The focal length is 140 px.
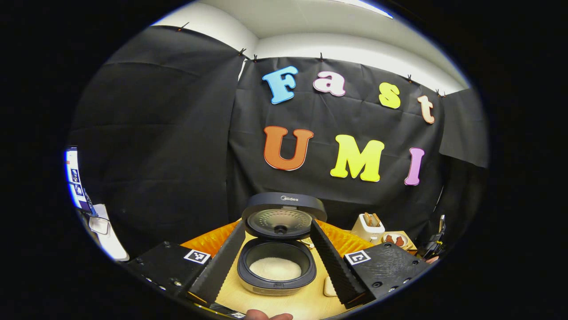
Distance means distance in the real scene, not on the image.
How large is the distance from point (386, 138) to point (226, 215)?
1323 millimetres

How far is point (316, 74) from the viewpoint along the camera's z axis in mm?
827

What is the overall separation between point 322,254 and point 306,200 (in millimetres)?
190

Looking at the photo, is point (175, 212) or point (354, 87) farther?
point (354, 87)

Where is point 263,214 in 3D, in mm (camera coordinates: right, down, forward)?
(-49, 159, 344)

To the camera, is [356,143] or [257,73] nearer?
[356,143]

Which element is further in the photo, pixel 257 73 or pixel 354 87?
pixel 257 73

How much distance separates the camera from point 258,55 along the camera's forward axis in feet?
2.93

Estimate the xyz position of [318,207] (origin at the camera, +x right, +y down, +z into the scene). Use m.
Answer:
(0.077, 0.114, 0.285)

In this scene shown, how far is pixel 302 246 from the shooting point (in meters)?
0.39

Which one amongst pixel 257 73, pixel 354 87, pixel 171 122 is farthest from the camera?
pixel 257 73

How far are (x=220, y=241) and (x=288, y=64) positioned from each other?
119.6 cm

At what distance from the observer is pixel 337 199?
824mm

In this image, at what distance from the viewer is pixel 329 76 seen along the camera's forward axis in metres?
0.81

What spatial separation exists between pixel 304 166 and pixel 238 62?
1030 millimetres

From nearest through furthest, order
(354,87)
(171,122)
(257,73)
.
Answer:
(171,122)
(354,87)
(257,73)

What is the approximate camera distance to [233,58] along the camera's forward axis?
0.74 m

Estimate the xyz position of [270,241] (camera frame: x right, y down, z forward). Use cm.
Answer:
(-3.9, 30.0, 39.8)

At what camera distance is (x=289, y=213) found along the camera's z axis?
345 mm

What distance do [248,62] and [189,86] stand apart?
24.69 inches

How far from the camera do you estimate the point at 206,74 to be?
0.62 metres

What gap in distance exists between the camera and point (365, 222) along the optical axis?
0.54 metres

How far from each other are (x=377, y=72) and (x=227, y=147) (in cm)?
133.6
